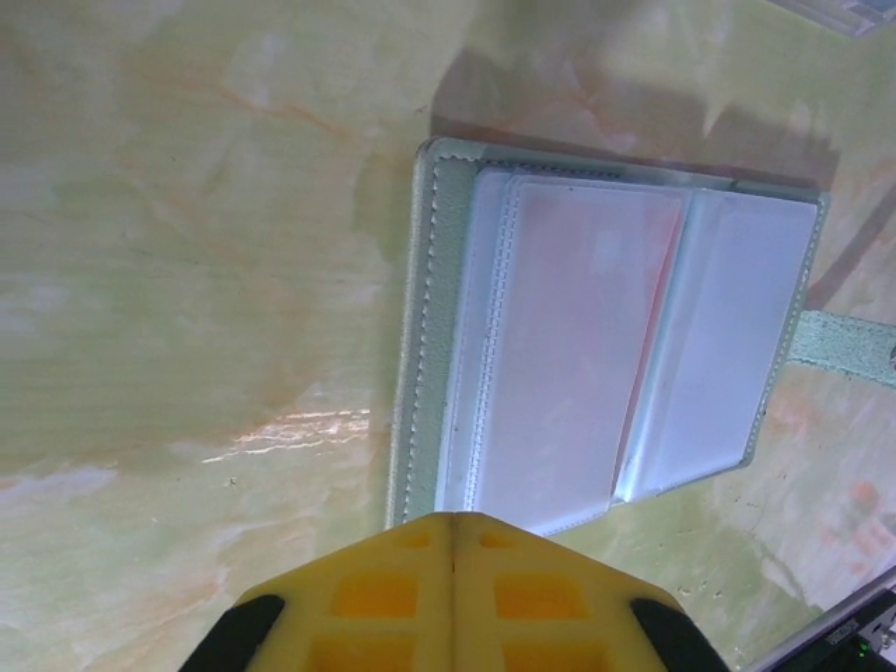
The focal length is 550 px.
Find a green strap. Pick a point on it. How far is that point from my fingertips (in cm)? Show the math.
Where the fingertips would meet: pixel (454, 507), depth: about 9.5 cm
Green strap: pixel (842, 343), depth: about 19.9 cm
Forward = object depth - fingertip depth = 19.9 - 9.5 = 10.4 cm
Right of the fingertips: about 14.3 cm
Down from the fingertips: about -2.7 cm
Distance = sqrt(forward^2 + right^2 + down^2) = sqrt(10.4^2 + 14.3^2 + (-2.7)^2) = 17.9 cm
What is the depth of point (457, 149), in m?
0.110
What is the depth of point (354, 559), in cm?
7.4
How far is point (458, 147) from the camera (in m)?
0.110
